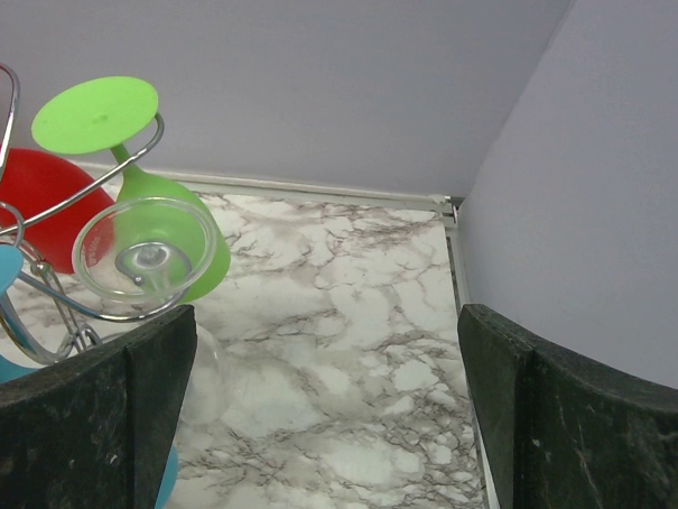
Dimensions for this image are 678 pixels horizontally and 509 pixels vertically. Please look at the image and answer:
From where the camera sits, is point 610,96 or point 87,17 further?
point 87,17

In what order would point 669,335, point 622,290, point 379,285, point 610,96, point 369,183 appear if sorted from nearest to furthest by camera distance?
point 669,335
point 622,290
point 610,96
point 379,285
point 369,183

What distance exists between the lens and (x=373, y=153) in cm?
66.4

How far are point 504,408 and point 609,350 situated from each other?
1.131ft

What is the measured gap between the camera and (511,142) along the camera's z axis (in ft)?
1.952

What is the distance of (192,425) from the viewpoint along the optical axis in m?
0.498

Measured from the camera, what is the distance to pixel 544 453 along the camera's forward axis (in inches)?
3.45

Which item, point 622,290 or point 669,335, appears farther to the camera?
point 622,290

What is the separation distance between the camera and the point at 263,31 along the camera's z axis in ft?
1.668

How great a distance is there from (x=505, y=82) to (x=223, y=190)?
0.428 m

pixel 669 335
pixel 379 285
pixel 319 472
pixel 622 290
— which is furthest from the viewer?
pixel 379 285

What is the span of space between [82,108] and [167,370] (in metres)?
0.227

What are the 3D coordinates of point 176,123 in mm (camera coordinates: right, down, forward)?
(-227, -183, 620)

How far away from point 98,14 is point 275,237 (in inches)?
13.27

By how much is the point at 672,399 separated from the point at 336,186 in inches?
26.27

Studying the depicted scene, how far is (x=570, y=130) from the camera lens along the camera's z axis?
1.518ft

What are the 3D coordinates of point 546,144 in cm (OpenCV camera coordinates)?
(24.3, -13.0, 51.0)

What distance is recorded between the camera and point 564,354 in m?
0.096

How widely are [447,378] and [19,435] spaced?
1.805 ft

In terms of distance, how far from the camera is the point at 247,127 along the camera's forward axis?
2.051ft

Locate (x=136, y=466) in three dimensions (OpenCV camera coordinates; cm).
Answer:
(-4.8, 5.0, 10.4)

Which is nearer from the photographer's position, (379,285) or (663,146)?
(663,146)

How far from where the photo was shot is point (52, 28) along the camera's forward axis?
20.04 inches
